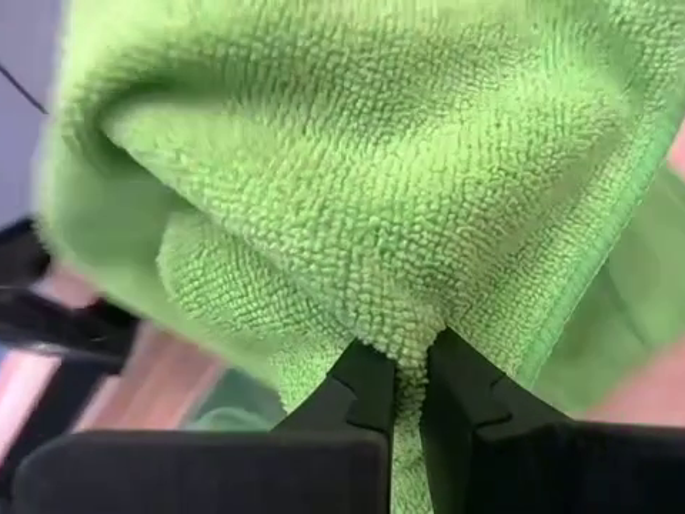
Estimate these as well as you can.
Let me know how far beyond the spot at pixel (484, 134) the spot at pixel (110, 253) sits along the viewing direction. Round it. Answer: Around 0.04 m, I think.
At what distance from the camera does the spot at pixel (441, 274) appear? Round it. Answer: 0.09 m.
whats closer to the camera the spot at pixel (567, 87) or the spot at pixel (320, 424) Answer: The spot at pixel (320, 424) is nearer.
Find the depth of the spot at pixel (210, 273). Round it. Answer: 0.11 m.
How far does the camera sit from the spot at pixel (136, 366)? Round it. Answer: It's 0.22 m away.
